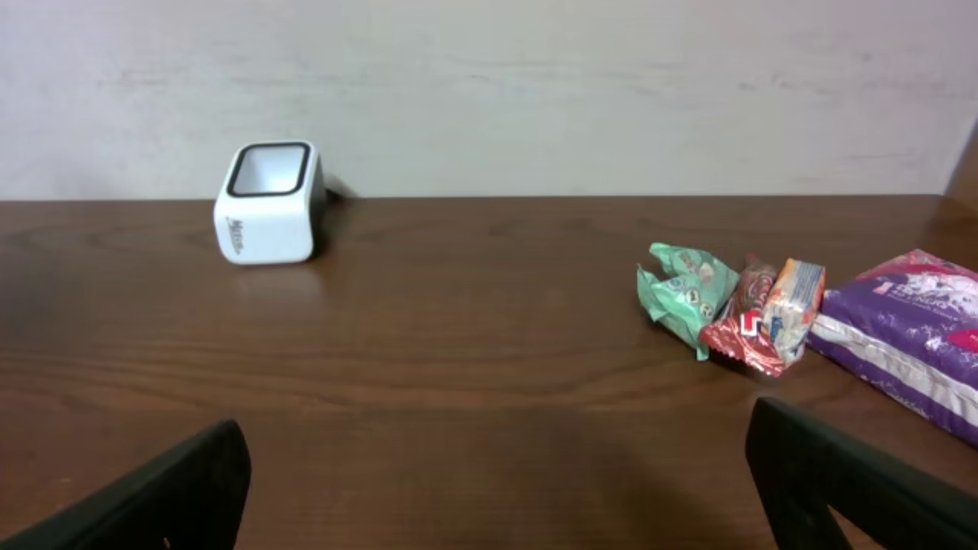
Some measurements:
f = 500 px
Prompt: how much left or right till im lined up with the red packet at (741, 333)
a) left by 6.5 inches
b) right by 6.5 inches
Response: b

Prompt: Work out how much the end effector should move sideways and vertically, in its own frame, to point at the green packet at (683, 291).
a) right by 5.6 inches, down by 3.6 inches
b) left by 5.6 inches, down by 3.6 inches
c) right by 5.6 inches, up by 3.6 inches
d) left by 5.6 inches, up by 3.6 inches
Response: a

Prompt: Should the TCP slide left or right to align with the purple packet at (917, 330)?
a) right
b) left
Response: a

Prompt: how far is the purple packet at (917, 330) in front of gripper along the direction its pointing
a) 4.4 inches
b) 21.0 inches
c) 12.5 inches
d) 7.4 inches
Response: d

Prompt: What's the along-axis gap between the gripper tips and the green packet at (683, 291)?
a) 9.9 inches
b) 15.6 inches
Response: a

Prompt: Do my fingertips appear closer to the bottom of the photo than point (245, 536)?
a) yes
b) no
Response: b

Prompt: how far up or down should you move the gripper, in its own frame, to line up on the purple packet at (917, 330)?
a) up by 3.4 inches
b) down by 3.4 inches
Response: b

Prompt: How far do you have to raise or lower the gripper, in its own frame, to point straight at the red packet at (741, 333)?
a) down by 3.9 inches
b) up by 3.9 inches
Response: a

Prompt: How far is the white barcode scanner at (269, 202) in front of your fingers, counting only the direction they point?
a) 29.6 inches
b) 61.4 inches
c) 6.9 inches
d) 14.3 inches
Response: d

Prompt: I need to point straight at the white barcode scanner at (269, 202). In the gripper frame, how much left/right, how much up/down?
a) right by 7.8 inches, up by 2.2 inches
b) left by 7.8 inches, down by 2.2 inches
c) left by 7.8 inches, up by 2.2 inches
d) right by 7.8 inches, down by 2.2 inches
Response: b

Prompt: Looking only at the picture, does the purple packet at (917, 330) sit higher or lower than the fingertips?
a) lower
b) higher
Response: b

